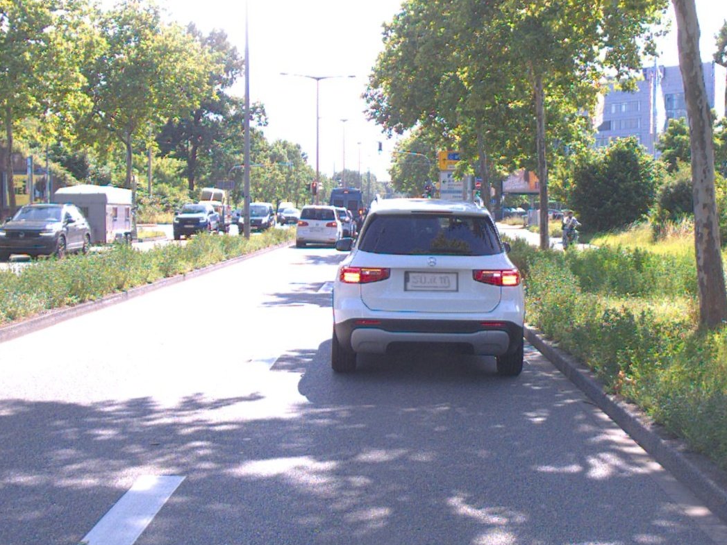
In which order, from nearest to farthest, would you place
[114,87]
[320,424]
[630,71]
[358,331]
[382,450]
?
1. [382,450]
2. [320,424]
3. [358,331]
4. [630,71]
5. [114,87]

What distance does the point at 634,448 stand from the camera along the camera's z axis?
7.33 meters

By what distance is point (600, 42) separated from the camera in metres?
29.3

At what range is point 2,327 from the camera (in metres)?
12.9

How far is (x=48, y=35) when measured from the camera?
130ft

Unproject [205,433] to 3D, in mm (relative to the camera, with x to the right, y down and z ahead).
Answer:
(-1072, 1044, 7770)

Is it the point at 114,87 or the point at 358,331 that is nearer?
the point at 358,331

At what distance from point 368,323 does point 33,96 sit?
35610 mm

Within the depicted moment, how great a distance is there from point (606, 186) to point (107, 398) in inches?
2043

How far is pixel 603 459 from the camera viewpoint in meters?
7.07

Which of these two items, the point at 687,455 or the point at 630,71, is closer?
the point at 687,455

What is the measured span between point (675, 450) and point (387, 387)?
3486 millimetres

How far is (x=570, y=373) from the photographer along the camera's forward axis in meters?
10.8

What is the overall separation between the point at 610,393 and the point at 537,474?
2469mm

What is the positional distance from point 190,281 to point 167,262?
100 centimetres

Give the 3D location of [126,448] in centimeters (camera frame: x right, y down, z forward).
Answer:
(-152, 107, 734)

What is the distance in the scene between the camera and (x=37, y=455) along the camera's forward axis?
7.13 metres

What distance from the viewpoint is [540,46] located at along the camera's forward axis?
24128 mm

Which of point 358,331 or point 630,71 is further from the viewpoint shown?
point 630,71

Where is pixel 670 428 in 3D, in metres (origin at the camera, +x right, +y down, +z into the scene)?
(2.01, 0.98, 7.32)

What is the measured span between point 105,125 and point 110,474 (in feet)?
182

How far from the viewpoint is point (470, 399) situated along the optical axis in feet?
30.6

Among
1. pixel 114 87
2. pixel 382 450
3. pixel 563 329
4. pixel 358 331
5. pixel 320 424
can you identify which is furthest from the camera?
pixel 114 87
